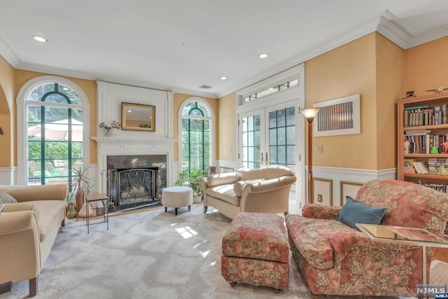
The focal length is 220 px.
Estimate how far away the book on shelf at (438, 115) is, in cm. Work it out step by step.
Edge pixels: (437, 105), (437, 124)
Real span ≈ 23.0 cm
Apparent span = 124 − 105 = 19 px
Depth = focal length × real span / apparent span = 220 × 23.0 / 19 = 266.3 cm
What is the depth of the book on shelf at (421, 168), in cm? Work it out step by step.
Edge pixels: (413, 161), (428, 173)
Real span ≈ 24.6 cm
Apparent span = √((428 − 413)² + (173 − 161)²) = 19 px
Depth = focal length × real span / apparent span = 220 × 24.6 / 19 = 284.8 cm
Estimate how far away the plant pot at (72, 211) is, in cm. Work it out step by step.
Edge pixels: (72, 203), (72, 218)
Real span ≈ 25.9 cm
Apparent span = 218 − 203 = 15 px
Depth = focal length × real span / apparent span = 220 × 25.9 / 15 = 379.9 cm
